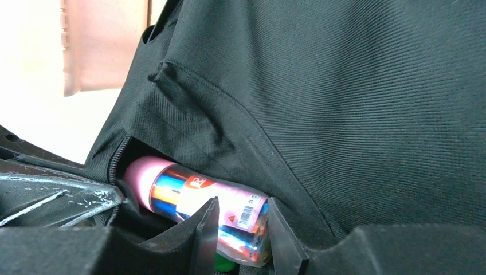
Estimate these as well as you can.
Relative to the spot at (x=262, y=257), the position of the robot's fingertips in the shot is higher.
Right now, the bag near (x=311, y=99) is 7.1 centimeters from the gripper tips.
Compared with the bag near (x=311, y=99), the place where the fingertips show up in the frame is lower.
